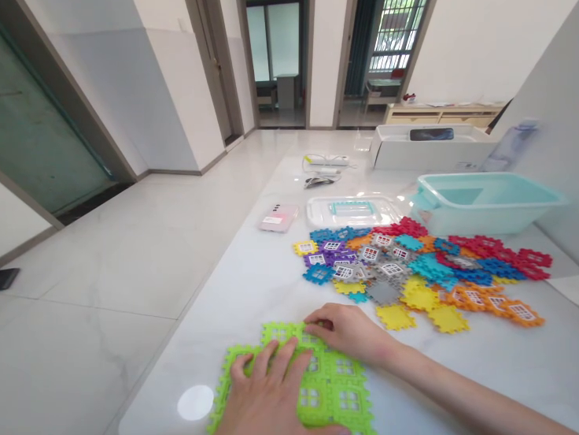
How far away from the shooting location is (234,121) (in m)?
3.64

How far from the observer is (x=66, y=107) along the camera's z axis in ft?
6.53

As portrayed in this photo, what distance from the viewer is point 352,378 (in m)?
0.29

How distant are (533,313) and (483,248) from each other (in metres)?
0.18

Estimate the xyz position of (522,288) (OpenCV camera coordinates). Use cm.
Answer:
(41.2, 16.7, 42.3)

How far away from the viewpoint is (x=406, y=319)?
0.37 metres

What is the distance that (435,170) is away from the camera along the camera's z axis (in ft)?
2.89

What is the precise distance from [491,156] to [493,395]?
832mm

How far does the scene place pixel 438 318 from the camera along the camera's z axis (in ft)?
1.20

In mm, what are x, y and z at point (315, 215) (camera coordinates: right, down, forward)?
(67, -5, 652)

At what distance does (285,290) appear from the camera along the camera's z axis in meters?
0.43

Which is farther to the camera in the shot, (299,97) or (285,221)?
(299,97)

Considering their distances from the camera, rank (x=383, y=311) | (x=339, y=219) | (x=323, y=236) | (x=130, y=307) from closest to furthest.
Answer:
1. (x=383, y=311)
2. (x=323, y=236)
3. (x=339, y=219)
4. (x=130, y=307)

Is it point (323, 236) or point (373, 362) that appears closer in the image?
point (373, 362)

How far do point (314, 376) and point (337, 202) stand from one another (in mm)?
531

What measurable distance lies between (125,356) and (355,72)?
22.614 ft

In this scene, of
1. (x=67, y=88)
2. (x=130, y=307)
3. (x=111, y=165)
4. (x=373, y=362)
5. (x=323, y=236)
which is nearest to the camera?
(x=373, y=362)

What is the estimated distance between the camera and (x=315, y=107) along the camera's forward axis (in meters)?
3.77

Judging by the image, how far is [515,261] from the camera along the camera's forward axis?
0.49m

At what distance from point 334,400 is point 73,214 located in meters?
3.05

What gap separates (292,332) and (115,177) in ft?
10.10

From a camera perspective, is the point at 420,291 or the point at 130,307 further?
the point at 130,307

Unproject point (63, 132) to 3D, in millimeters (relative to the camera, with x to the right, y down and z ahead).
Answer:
(-1833, -896, 2049)
